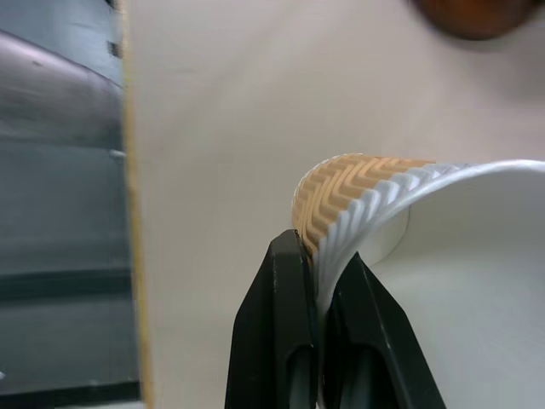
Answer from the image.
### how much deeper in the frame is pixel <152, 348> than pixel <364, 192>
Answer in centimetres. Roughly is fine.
Roughly 12 centimeters.

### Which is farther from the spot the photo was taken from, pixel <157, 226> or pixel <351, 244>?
Pixel <157, 226> is deeper.

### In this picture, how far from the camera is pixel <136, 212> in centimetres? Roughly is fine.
It's 18 centimeters away.

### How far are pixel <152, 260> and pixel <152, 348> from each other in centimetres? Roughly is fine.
Roughly 5 centimeters.

